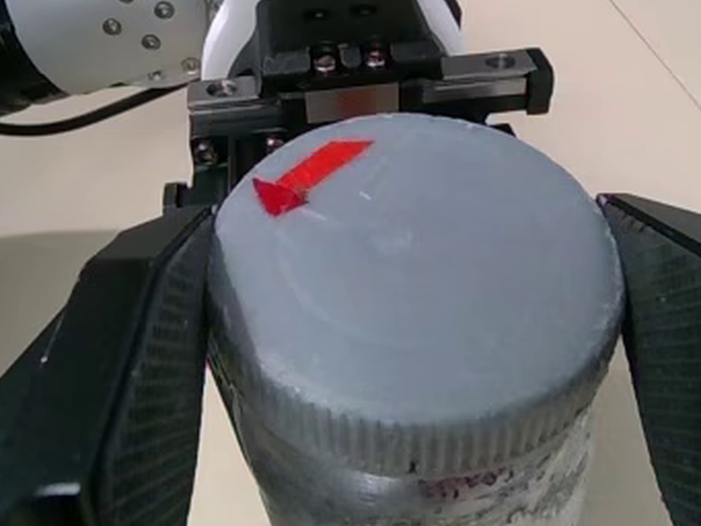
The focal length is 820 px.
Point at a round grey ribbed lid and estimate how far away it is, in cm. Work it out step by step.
Pixel: (416, 321)
Opposite edges: (212, 295), (621, 295)
Apparent size = 621 - 212 = 409 px
Actual size ~ 4.5 cm
Depth = focal length * actual size / apparent size = 820 * 4.5 / 409 = 9.0 cm
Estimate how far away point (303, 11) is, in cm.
18.3
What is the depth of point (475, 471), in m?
0.081
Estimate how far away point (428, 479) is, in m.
0.081
